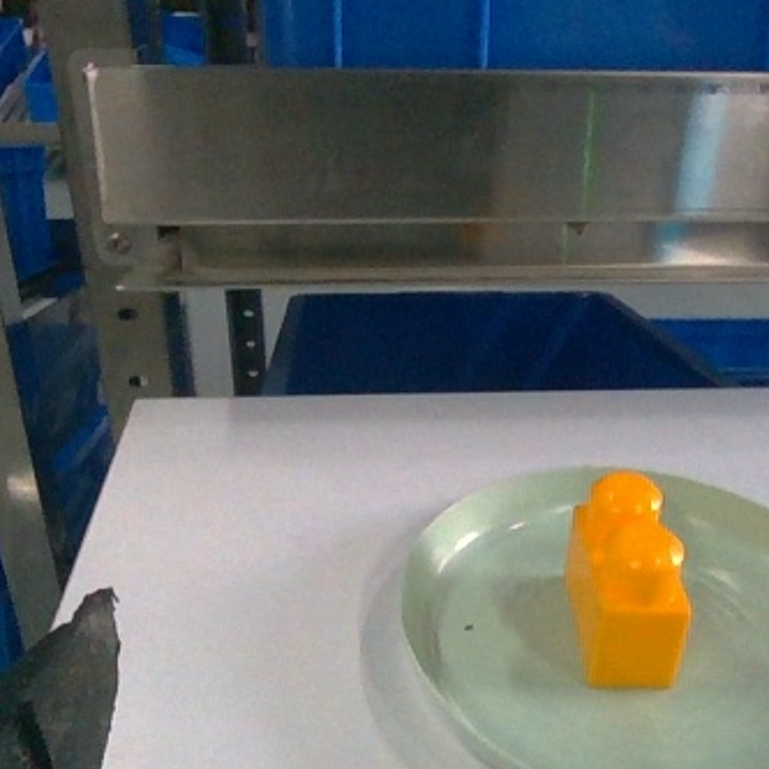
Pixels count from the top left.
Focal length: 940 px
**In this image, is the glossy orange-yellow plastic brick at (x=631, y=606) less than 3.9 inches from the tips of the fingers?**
nope

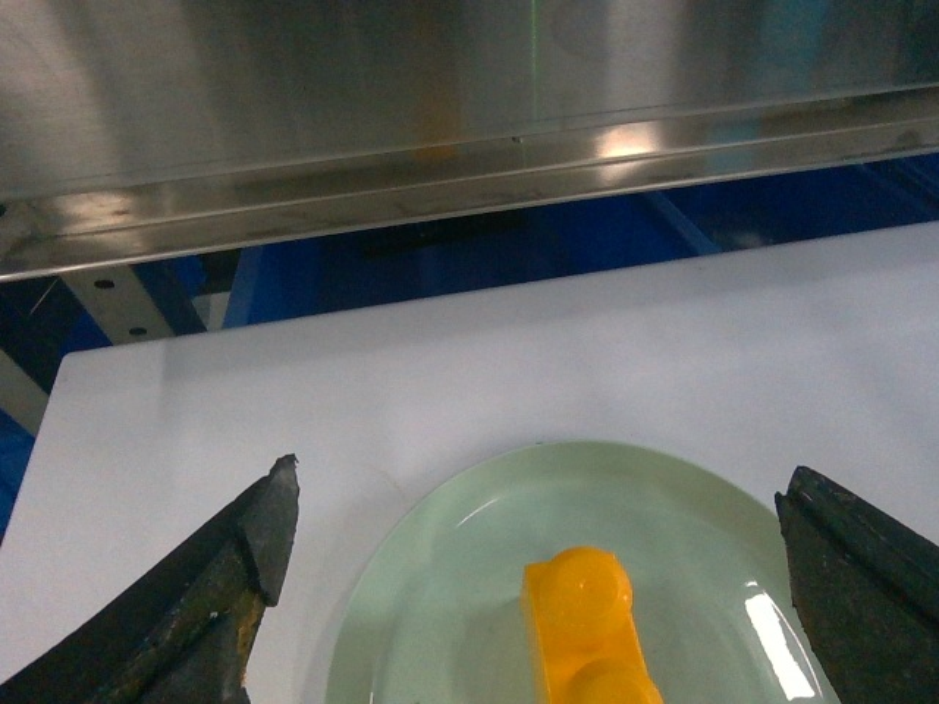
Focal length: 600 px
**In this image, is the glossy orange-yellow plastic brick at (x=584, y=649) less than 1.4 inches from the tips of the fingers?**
nope

